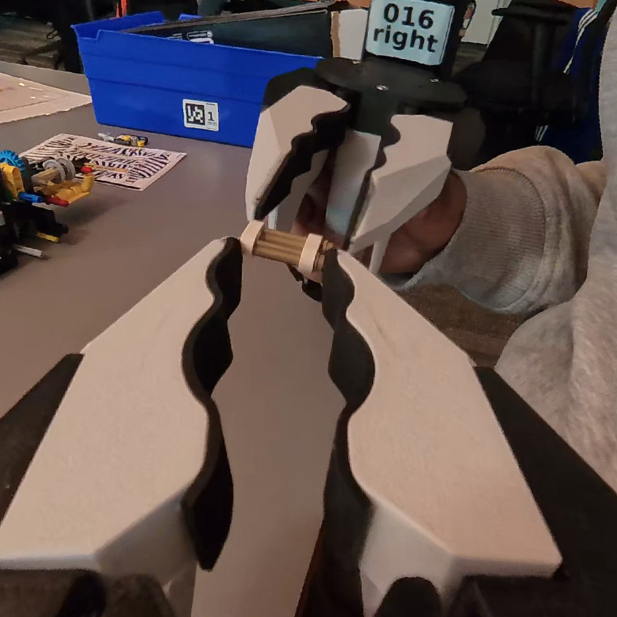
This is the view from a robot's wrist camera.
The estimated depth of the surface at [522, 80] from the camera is 84.3 in.
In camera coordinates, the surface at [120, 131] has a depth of 23.8 in.
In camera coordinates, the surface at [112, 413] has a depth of 3.2 in.
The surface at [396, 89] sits 9.4 in from the camera.
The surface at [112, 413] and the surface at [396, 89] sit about 8.1 in from each other.
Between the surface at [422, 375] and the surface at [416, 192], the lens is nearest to the surface at [422, 375].
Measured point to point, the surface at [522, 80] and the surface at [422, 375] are 93.8 in apart.
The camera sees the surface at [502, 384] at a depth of 3.6 in.
